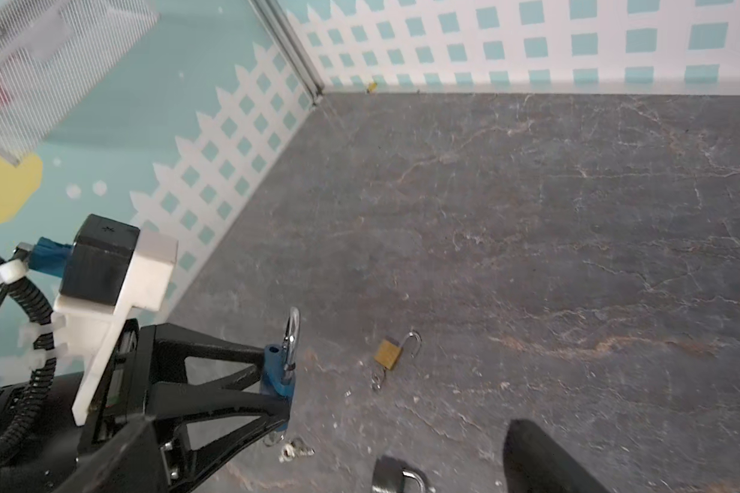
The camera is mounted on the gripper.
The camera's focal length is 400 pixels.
Question: Rejecting the object shown higher in the frame, which of the dark padlock seen at (390, 472) or the brass padlock seen at (390, 349) would be chosen?
Answer: the dark padlock

Question: Suppose someone nudged the brass padlock seen at (390, 349) farther from the gripper. In the camera's view, would it shift right or left?
Answer: right

